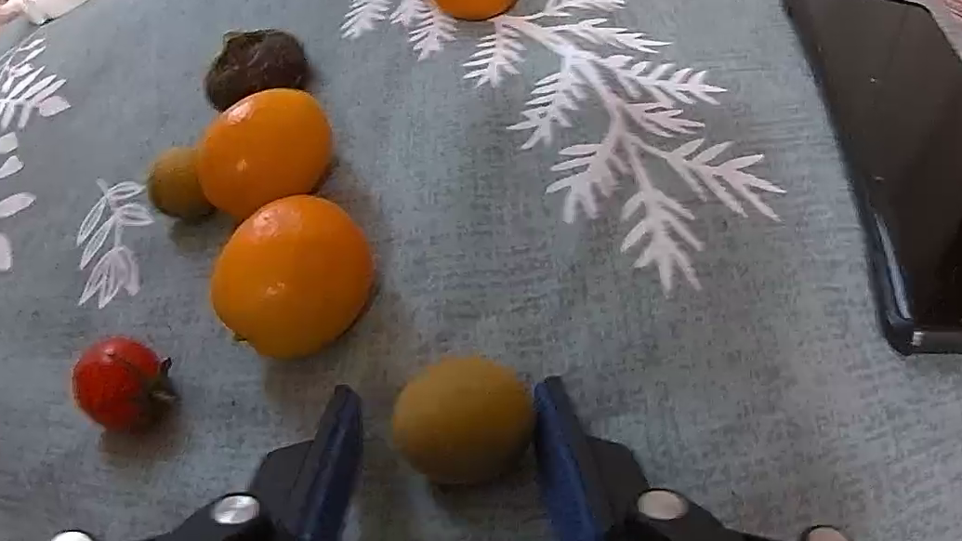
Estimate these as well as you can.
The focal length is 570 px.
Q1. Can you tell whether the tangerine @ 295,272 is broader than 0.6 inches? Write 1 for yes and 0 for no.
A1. 1

